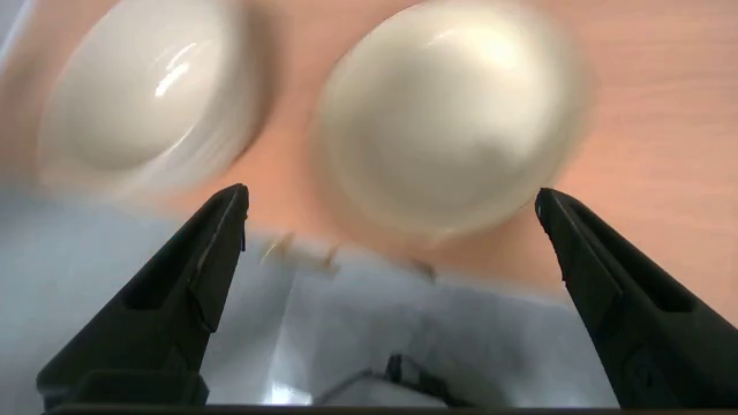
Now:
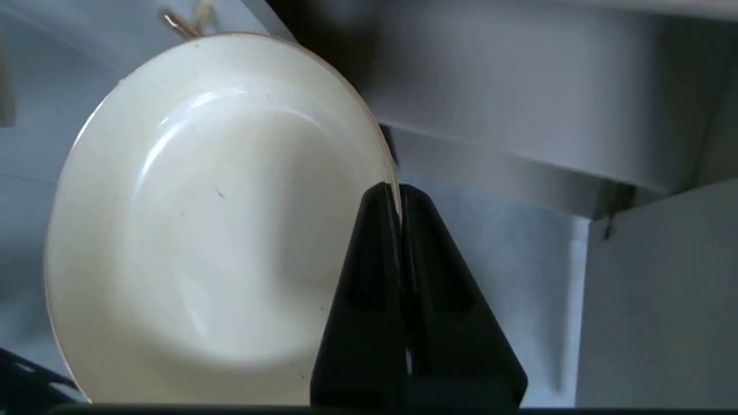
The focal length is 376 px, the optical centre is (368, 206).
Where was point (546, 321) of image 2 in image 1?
out of view
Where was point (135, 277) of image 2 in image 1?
out of view
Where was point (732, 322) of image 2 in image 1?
out of view
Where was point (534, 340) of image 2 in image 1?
out of view
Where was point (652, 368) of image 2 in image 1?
out of view
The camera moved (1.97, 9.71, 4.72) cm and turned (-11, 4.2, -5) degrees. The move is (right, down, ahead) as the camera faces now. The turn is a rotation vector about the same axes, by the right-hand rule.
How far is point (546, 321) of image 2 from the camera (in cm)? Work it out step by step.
Match in image 1: out of view, so can't triangulate
Depth ≈ 81.0 cm
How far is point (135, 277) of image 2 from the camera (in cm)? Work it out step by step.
Match in image 1: out of view, so can't triangulate
Depth ≈ 17.6 cm
